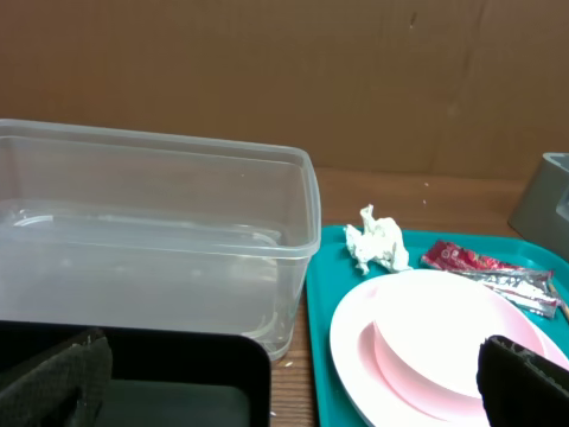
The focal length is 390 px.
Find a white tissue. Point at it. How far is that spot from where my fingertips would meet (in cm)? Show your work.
Where the fingertips would meet: pixel (292, 351), depth ~ 9.5 cm
White tissue: pixel (375, 247), depth ~ 39.9 cm
Ahead = object depth - fingertip depth = 39.9 - 9.5 = 30.4 cm
Right of the fingertips ~ 8.2 cm
Down from the fingertips ~ 0.0 cm
Total distance = sqrt(ahead**2 + right**2 + down**2) = sqrt(30.4**2 + 8.2**2 + 0.0**2) = 31.5 cm
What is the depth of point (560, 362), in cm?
28.9
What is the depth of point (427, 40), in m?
0.55
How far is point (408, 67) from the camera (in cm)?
56.3
